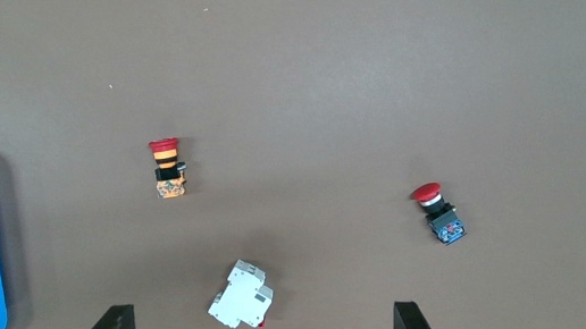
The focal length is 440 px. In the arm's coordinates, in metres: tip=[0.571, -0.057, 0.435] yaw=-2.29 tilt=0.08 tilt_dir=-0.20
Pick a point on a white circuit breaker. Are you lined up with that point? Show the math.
White circuit breaker: at (243, 295)
Spot straight below the gripper: (295, 180)
Offset right in the picture: about -0.070 m
Offset up in the picture: about -0.149 m
Picture right, in the arm's axes = (cos(yaw), sin(yaw)) = (cos(-2.29), sin(-2.29)) = (-0.659, -0.752)
Picture up, in the arm's axes = (-sin(yaw), cos(yaw)) = (0.752, -0.659)
Move = offset right * picture right + offset up * picture up = -0.070 * (-0.659, -0.752) + (-0.149) * (0.752, -0.659) = (-0.066, 0.151) m
New position = tip + move = (0.571, -0.057) + (-0.066, 0.151) = (0.505, 0.094) m
Length of the move = sqrt((-0.066)^2 + 0.151^2) = 0.165 m
Lined up (within 0.02 m)? 0.165 >= 0.02, so no
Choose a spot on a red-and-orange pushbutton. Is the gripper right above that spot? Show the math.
Red-and-orange pushbutton: at (168, 169)
Spot straight below the gripper: (295, 180)
Offset right in the picture: about -0.167 m
Offset up in the picture: about 0.019 m
Picture right, in the arm's axes = (cos(yaw), sin(yaw)) = (cos(-2.29), sin(-2.29)) = (-0.659, -0.752)
Picture up, in the arm's axes = (-sin(yaw), cos(yaw)) = (0.752, -0.659)
Move = offset right * picture right + offset up * picture up = -0.167 * (-0.659, -0.752) + 0.019 * (0.752, -0.659) = (0.124, 0.113) m
New position = tip + move = (0.571, -0.057) + (0.124, 0.113) = (0.695, 0.056) m
Length of the move = sqrt(0.124^2 + 0.113^2) = 0.168 m
Lined up (within 0.02 m)? 0.168 >= 0.02, so no
